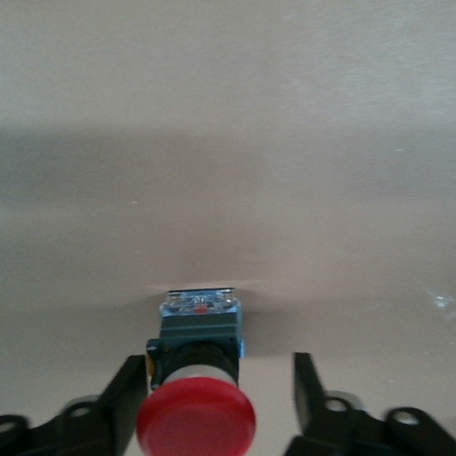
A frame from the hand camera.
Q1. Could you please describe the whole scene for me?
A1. A push-button switch with a round red cap and a dark body lies on a plain, slightly shiny greyish-beige surface. Two black gripper fingers come in from the bottom corners, one on each side of it. The rest of the surface is mostly bare, with soft shadows and a few small light marks.

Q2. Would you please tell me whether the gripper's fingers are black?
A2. Yes, they are black.

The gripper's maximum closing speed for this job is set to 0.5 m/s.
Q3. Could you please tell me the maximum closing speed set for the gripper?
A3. The maximum closing speed is set to 0.5 m/s.

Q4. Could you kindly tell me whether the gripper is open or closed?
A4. The gripper is open.

